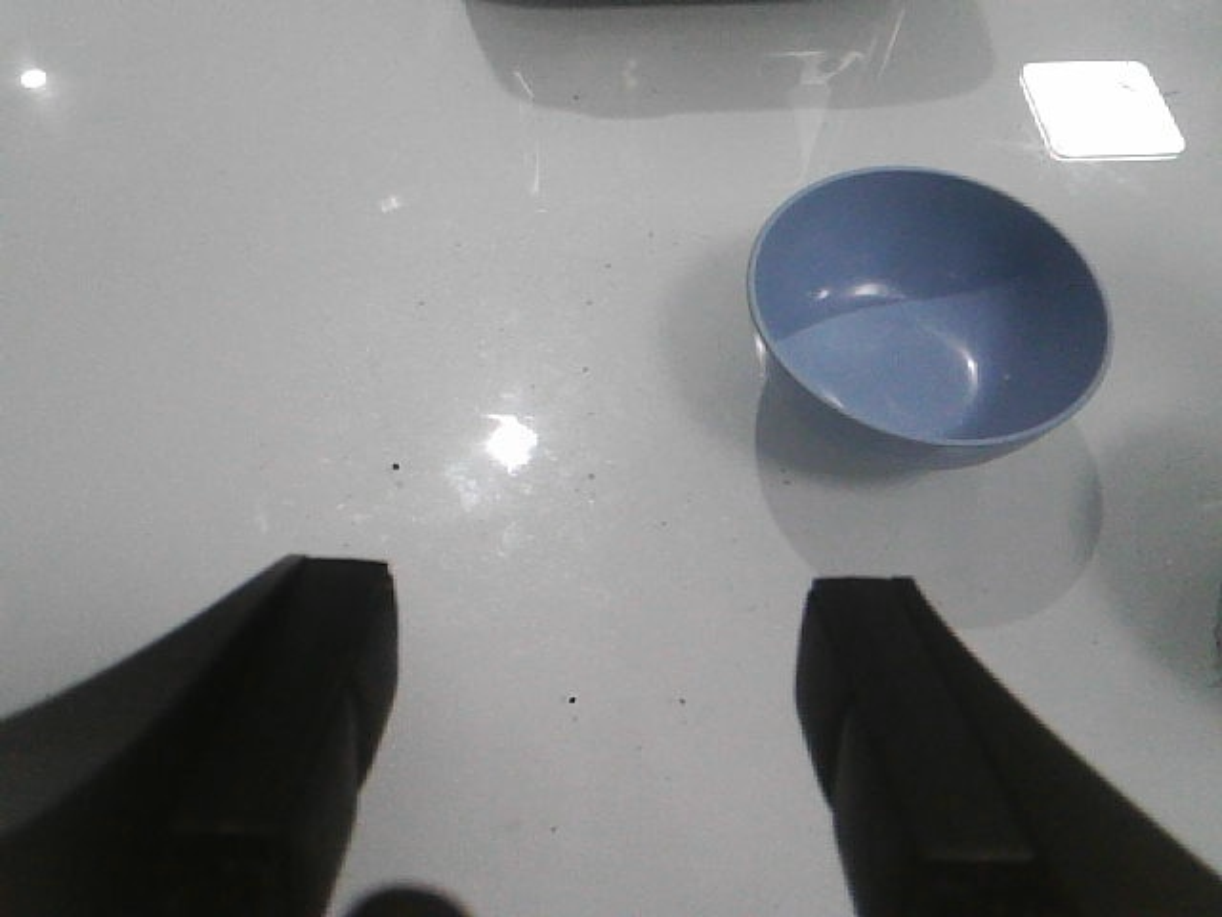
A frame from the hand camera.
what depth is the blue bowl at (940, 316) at 409 millimeters
